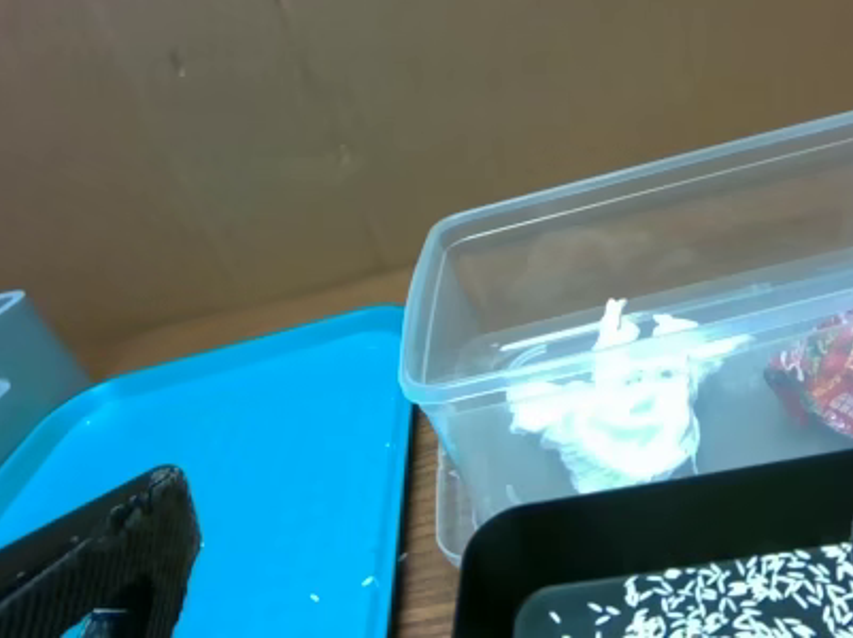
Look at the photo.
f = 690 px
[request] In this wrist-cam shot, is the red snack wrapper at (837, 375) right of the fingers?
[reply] Yes
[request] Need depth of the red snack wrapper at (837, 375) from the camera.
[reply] 28.8 cm
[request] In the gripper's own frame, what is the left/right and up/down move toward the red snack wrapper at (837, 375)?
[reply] Right by 13.1 cm and down by 9.6 cm
